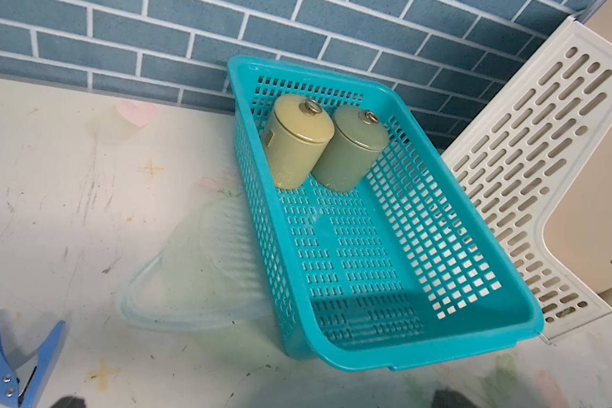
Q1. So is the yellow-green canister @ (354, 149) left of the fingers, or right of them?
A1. right

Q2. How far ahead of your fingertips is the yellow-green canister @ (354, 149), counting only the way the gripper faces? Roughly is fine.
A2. 14 in

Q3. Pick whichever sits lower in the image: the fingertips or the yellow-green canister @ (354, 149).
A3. the fingertips

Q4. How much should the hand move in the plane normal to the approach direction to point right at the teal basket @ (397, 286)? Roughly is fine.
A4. right by 7 in, down by 8 in

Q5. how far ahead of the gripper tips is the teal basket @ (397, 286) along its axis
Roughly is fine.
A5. 11 in

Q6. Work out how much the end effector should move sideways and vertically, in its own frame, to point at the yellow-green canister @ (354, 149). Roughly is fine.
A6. right by 5 in, down by 3 in

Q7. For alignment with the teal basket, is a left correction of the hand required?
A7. nope

